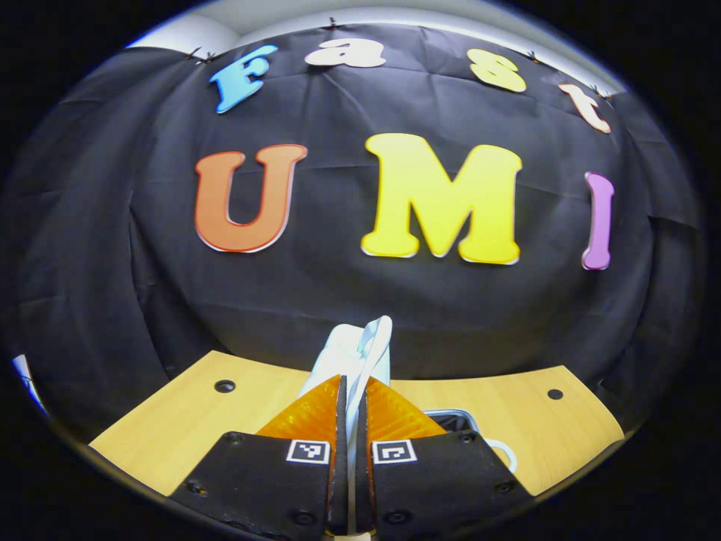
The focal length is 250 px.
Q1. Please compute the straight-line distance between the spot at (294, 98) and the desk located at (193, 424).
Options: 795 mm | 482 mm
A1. 795 mm

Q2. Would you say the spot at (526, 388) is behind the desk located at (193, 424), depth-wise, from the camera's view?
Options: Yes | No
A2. Yes

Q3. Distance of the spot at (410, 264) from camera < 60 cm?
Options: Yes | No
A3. Yes

